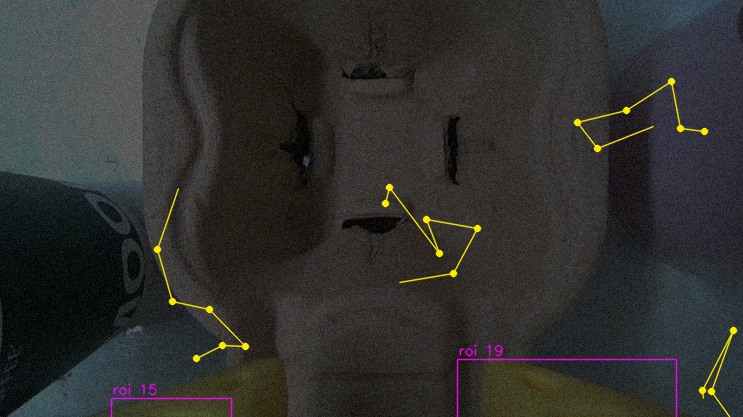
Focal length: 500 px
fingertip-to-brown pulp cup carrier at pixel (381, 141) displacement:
0.0 centimeters to the left, 2.2 centimeters up and 7.4 centimeters forward
